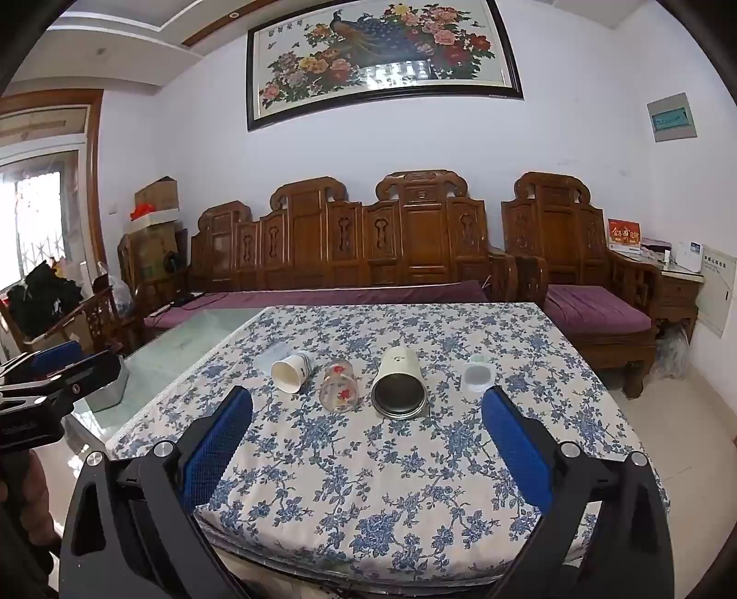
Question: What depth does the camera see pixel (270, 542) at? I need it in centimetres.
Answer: 24.9 centimetres

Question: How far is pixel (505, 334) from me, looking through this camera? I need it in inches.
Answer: 27.0 inches

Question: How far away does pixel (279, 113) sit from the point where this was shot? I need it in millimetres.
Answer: 1501 millimetres

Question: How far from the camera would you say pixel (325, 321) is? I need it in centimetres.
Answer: 88.5 centimetres

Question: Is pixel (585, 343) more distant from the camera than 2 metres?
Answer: no

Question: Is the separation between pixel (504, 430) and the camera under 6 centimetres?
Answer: no

